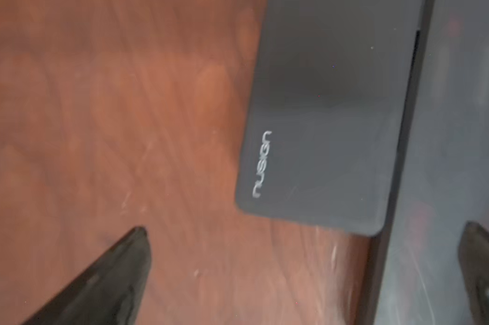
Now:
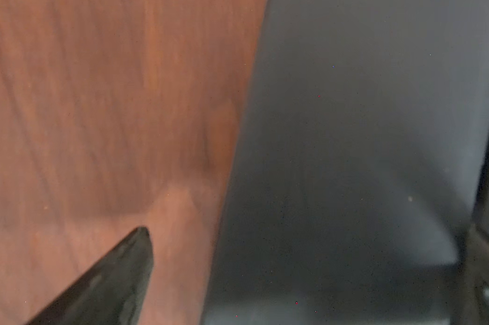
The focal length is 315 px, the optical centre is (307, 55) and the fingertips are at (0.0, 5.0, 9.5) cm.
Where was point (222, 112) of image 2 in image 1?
[246, 14]
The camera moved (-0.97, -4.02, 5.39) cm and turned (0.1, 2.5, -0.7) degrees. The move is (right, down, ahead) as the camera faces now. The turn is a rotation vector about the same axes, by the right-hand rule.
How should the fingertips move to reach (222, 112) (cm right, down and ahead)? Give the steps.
In image 1: (246, 14)
Lens distortion: small
Corrected for the turn = (246, 14) rotated by (-0.1, -2.5, 0.7) degrees = (232, 13)
Shift in y = 13 - 112 = -99 px
Pixels from centre = 13 - 55 = -42 px
Depth = (focal length * move down - pixels from centre * move ahead) / shift = (315 * (-4.02) - (-42) * 5.39) / (-99) = (-1266.3 - (-226.38)) / (-99) = -1039.92 / (-99) = 10.5 cm
Right of the camera = (x - centre x) * depth / focal length = (222 - 307) * 10.5 / 315 = -2.8 cm
Down from the camera = (y - centre y) * depth / focal length = (112 - 55) * 10.5 / 315 = 1.9 cm
From the fingertips = (right, down, depth) - fingertips = (-2.8, 1.9, 10.5) - (0.0, 5.0, 9.5) = (-2.8, -3.1, 1.0) cm
If I closed now, would that point be between the fingertips? no
